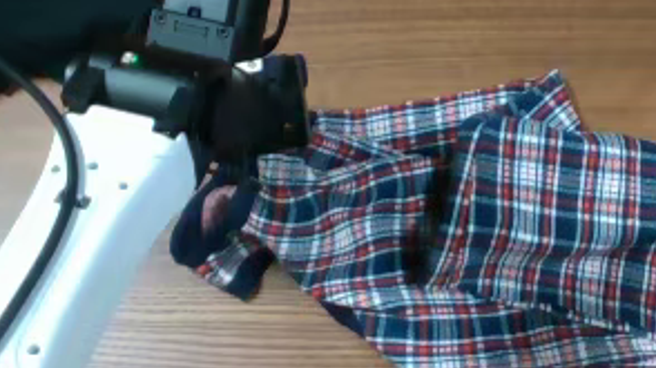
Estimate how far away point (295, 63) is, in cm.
70.9
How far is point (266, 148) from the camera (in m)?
0.714
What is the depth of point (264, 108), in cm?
68.6
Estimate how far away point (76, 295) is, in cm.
45.8
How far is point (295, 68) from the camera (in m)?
0.709
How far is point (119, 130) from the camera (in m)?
0.508
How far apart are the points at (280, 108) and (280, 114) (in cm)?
0.5
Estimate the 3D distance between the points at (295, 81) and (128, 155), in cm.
22.6
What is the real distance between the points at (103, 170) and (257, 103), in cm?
18.5
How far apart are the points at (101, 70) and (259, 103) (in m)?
0.154
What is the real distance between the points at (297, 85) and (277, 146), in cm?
4.4
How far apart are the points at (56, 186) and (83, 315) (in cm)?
6.8
